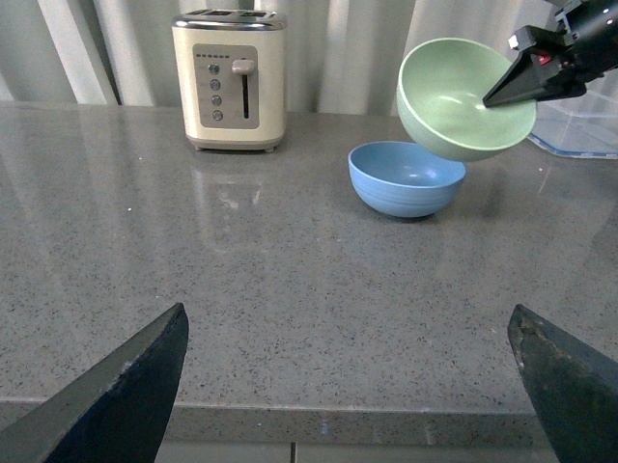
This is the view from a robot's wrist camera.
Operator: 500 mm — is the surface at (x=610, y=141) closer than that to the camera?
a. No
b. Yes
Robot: a
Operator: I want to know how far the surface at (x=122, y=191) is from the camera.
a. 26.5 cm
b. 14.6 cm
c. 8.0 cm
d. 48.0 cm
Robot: d
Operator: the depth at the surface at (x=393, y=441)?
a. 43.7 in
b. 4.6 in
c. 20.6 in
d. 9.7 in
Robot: d
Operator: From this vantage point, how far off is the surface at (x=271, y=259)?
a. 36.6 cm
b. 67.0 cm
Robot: a
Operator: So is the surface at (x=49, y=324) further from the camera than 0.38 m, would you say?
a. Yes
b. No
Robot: b
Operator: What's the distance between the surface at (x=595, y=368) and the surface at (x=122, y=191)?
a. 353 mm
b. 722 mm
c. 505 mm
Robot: c
